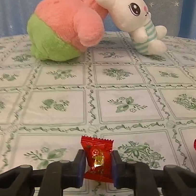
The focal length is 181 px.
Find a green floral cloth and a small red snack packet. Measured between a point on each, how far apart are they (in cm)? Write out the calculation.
Green floral cloth: pixel (116, 78), depth ≈ 29.8 cm
Small red snack packet: pixel (97, 158), depth ≈ 14.4 cm
Offset across the image ≈ 9.7 cm
Depth offset = 29.8 - 14.4 = 15.4 cm
Straight-line distance = √(offset across the image² + depth offset²) = √(9.7² + 15.4²) = 18.2 cm
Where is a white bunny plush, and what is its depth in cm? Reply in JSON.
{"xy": [135, 18], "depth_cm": 31.8}
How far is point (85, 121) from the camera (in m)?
0.220
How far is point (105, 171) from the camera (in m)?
0.139
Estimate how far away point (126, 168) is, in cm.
10.2
